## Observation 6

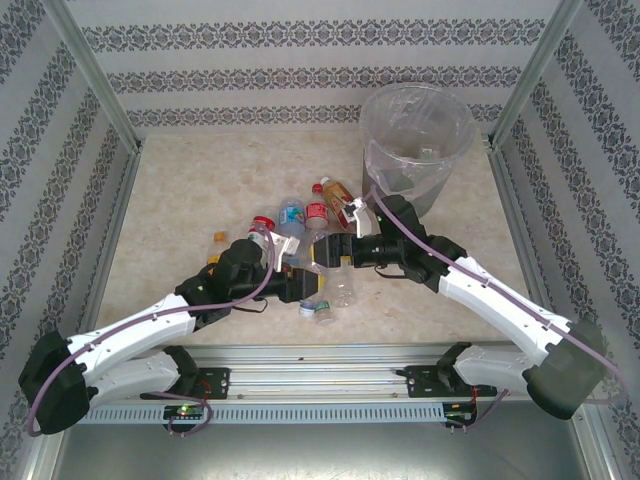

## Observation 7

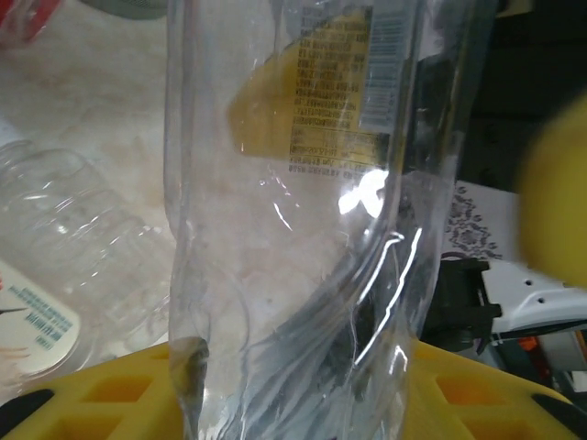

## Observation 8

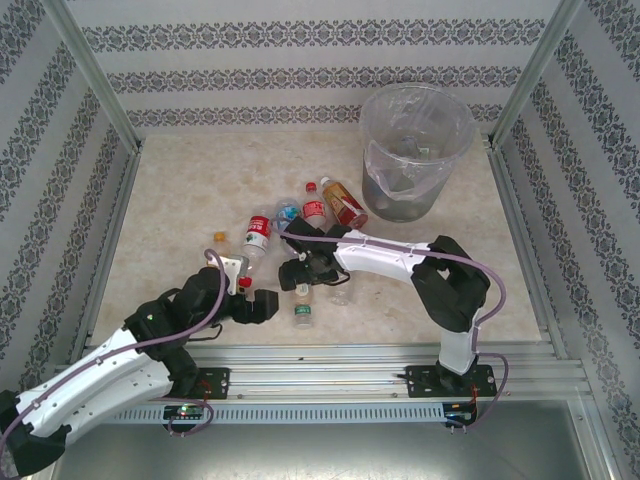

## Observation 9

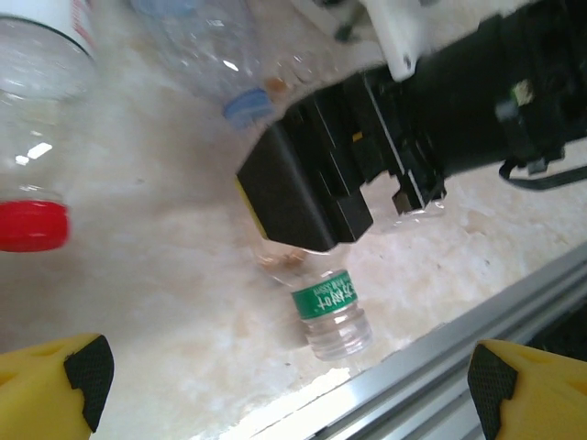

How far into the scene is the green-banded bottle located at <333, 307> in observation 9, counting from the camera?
About 22 centimetres.
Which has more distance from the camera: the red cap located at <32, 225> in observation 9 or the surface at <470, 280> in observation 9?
The surface at <470, 280> in observation 9.
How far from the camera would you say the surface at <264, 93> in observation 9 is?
About 24 centimetres.
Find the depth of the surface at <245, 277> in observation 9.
About 25 centimetres.
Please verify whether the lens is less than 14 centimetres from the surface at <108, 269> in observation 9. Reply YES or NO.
NO.
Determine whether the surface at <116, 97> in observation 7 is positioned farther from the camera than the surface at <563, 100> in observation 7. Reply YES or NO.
YES.
